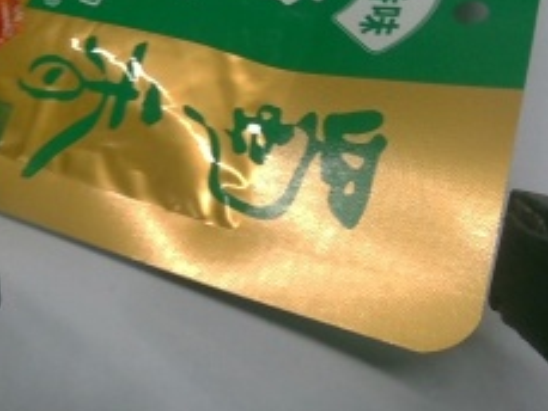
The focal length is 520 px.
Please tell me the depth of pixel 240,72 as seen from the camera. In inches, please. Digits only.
5.3
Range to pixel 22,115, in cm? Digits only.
13.4
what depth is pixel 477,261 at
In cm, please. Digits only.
10.6
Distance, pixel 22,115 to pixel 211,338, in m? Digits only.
0.080
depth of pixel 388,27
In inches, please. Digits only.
5.3
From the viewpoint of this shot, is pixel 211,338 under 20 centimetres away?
yes
